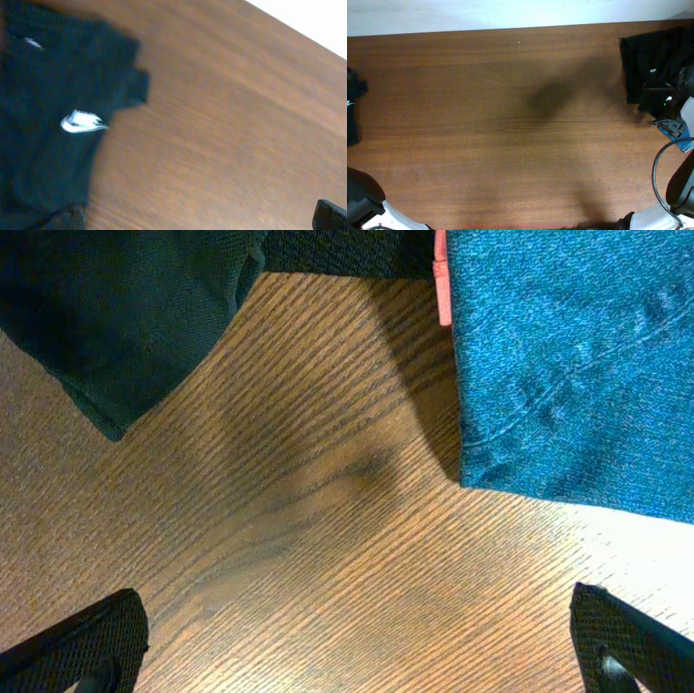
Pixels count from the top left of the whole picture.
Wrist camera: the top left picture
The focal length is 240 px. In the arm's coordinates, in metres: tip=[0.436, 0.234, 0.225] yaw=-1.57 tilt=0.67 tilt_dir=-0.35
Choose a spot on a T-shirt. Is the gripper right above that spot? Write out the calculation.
T-shirt: at (33, 159)
Spot straight below the gripper: (155, 182)
Error right in the image ≈ -0.144 m
Error up in the image ≈ 0.027 m
Image right, in the arm's axes = (cos(yaw), sin(yaw)) = (cos(-1.57), sin(-1.57)) = (0.001, -1.000)
Image up, in the arm's axes = (-sin(yaw), cos(yaw)) = (1.000, 0.001)
Move = error right × image right + error up × image up = -0.144 × (0.001, -1.000) + 0.027 × (1.000, 0.001) = (0.027, 0.144) m
Target = tip + move = (0.436, 0.234) + (0.027, 0.144) = (0.463, 0.378) m
Length of the move = √(0.027² + 0.144²) = 0.147 m
Lined up (within 0.02 m)? 0.147 ≥ 0.02, so no
